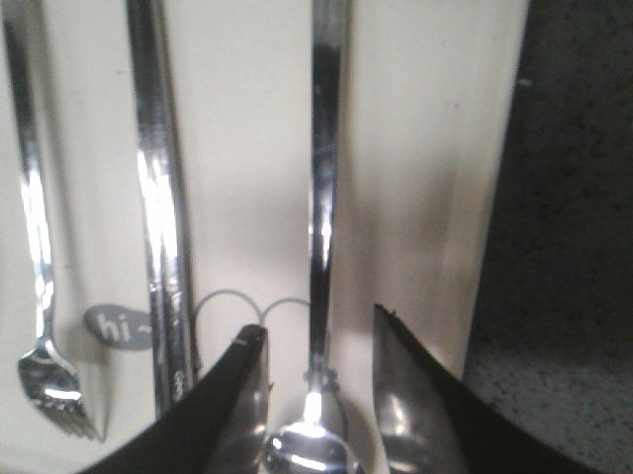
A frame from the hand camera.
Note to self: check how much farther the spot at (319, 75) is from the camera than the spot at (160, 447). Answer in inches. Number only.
2.4
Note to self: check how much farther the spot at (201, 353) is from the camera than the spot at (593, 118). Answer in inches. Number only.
1.8
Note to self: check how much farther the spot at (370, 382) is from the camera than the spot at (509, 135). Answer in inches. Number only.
1.1
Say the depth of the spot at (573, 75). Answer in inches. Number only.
4.6
